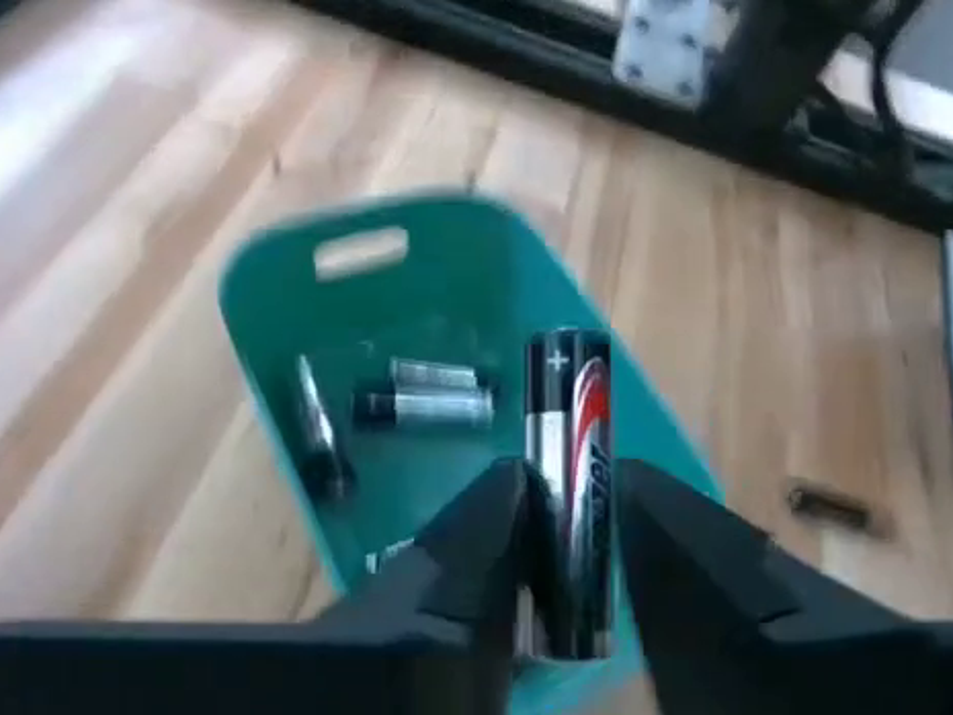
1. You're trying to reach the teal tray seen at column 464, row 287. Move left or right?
left
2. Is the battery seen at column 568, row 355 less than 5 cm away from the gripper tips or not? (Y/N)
Y
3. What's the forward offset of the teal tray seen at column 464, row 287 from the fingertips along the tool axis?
~14.8 cm
